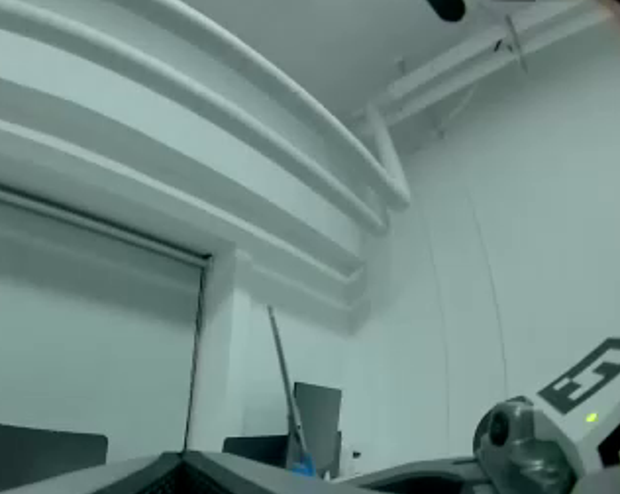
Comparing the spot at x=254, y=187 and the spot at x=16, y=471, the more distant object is the spot at x=254, y=187.
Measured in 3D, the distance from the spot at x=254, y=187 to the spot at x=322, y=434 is 1135 millimeters.
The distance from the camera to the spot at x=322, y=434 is 1121 millimeters.
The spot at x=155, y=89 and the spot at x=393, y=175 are 1255 millimeters apart.
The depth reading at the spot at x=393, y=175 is 1703 millimeters.
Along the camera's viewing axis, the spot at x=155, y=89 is 832 millimeters out.
